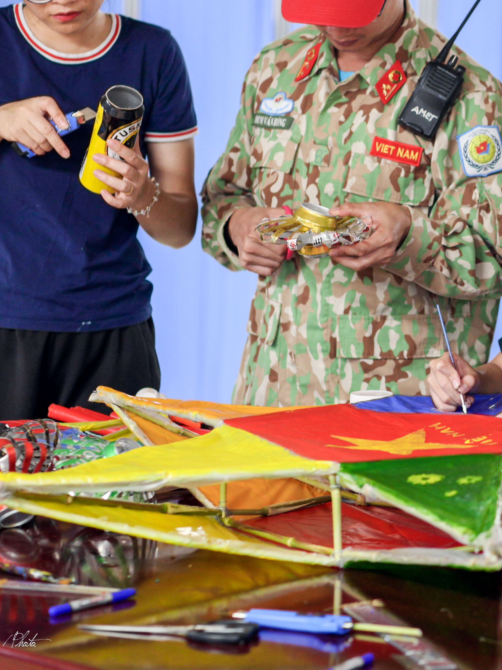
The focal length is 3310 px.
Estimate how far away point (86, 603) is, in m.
3.170
